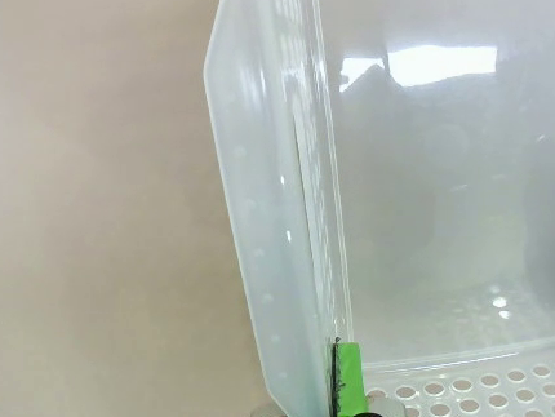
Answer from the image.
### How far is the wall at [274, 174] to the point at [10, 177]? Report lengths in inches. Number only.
7.0

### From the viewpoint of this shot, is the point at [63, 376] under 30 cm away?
Yep

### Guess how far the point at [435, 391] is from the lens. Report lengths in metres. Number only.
0.190

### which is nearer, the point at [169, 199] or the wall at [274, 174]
wall at [274, 174]

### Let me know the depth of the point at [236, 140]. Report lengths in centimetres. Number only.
8.2

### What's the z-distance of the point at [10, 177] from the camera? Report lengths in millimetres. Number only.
205

